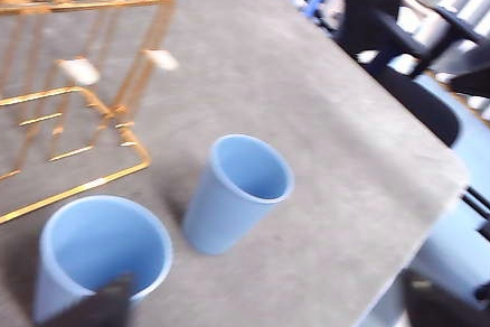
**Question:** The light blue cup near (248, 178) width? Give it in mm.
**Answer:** 68 millimetres

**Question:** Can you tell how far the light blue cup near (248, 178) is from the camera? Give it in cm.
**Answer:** 49.1 centimetres.

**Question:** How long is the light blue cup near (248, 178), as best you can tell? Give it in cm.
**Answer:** It's about 11.9 centimetres long.

